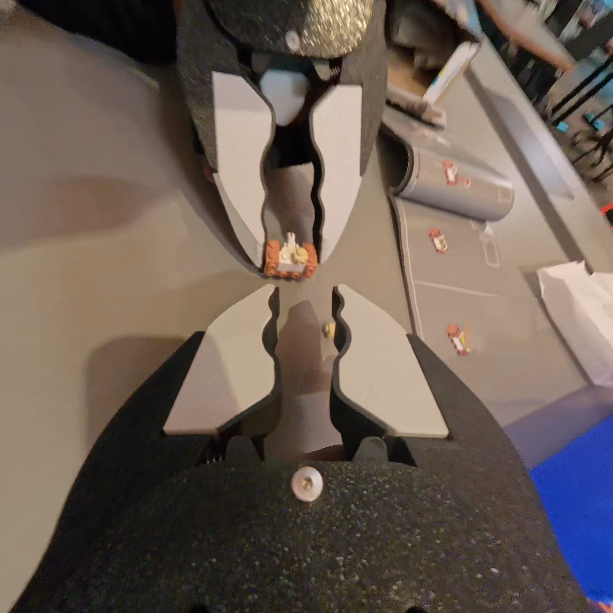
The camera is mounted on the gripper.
[request] I want to know how far point column 427, row 350 is from the camera.
(A) 8.8 centimeters
(B) 18.6 centimeters
[reply] (A)
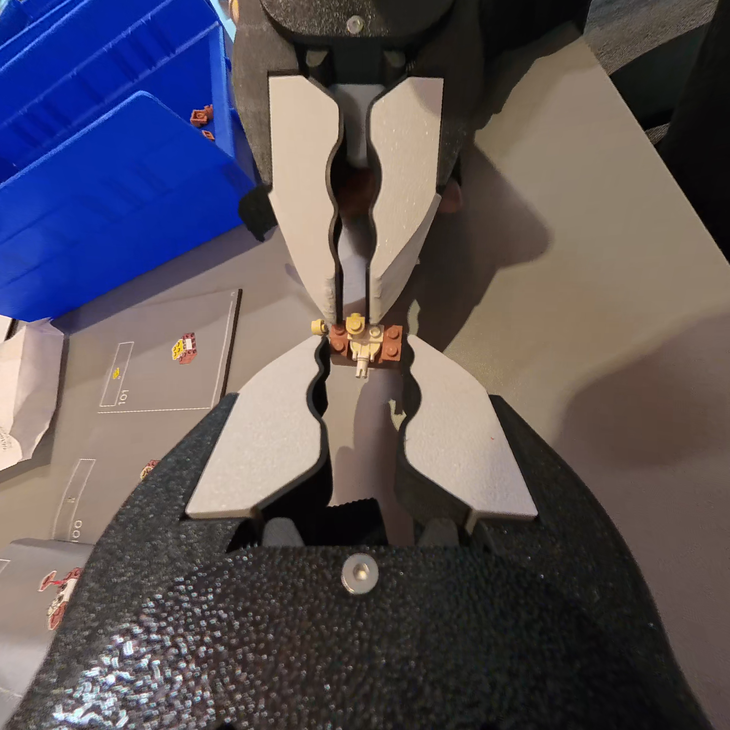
[request] I want to know how far point column 621, row 362 is from the camera.
(A) 8.5 centimeters
(B) 14.2 centimeters
(C) 40.4 centimeters
(D) 24.0 centimeters
[reply] (B)
